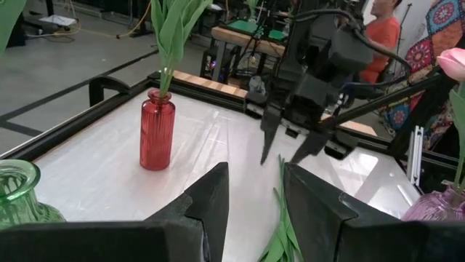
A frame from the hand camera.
<question>Once the photo is flipped top to bottom, which side of the frame holds the purple vase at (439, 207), left or right?
[A] right
[B] left</question>
<answer>[A] right</answer>
<question>If I slice the image with a vertical cut through the gripper, which piece, left or right, would not contain the purple vase?
[A] right
[B] left</question>
<answer>[B] left</answer>
